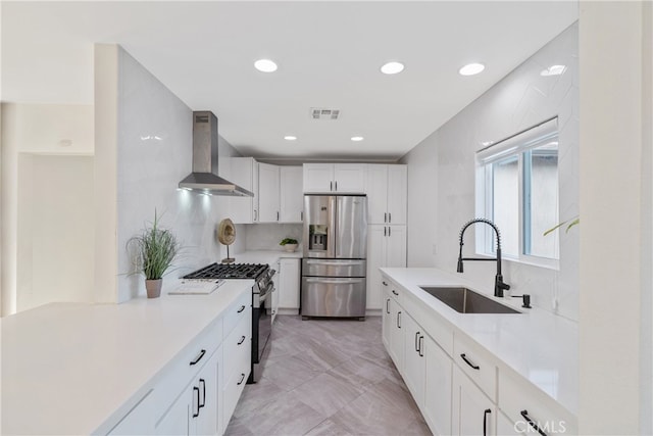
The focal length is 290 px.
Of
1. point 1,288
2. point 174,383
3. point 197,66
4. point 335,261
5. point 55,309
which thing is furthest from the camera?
point 335,261

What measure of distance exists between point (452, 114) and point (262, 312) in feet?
8.32

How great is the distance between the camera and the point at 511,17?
140 centimetres

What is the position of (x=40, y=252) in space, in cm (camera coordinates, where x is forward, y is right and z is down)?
(280, -274, 33)

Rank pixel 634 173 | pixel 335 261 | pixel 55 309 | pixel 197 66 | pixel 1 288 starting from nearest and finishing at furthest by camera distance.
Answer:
pixel 634 173 → pixel 55 309 → pixel 197 66 → pixel 1 288 → pixel 335 261

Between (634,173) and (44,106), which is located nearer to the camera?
(634,173)

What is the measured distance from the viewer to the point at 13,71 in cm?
198

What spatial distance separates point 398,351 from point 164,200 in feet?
7.43

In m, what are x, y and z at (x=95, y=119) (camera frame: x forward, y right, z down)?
(1.65, -1.31, -0.55)

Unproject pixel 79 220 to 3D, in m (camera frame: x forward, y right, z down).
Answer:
(2.89, -2.45, 0.02)

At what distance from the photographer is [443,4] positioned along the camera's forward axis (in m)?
1.31

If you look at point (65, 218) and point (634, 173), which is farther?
point (65, 218)

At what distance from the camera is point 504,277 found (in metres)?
2.01

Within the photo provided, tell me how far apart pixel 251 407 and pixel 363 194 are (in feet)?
9.50

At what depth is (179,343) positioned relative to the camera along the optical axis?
115cm

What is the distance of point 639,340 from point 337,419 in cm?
208

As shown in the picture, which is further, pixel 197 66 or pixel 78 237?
pixel 78 237

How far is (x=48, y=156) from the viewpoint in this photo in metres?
2.81

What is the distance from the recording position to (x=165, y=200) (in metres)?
2.20

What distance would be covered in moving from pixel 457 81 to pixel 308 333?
10.1 feet

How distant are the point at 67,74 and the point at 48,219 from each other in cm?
158

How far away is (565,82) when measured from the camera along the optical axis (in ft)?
4.92

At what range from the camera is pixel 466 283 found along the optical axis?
95.9 inches
